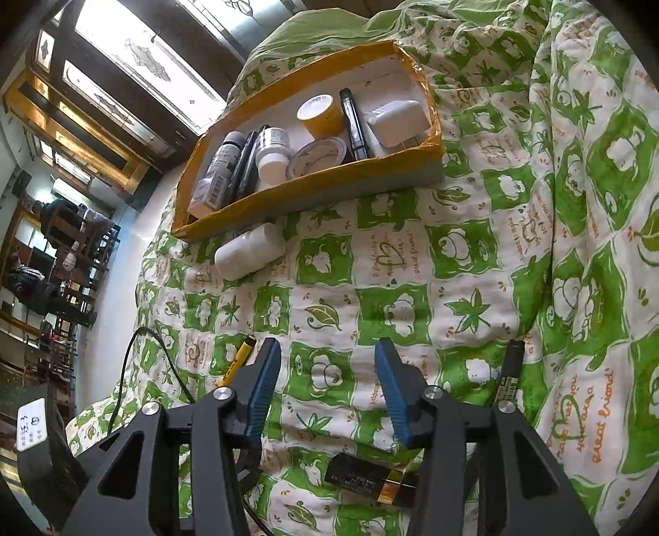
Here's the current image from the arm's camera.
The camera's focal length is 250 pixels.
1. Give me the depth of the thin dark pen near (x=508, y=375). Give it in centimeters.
Maybe 9.5 cm.
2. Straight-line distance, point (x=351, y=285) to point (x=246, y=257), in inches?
Estimated: 3.5 in.
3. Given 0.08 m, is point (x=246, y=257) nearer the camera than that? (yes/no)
No
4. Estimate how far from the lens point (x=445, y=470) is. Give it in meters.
0.042 m.
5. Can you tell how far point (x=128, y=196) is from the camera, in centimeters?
Looks like 209.5 cm.
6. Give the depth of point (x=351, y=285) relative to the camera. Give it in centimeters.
About 16.2 cm.
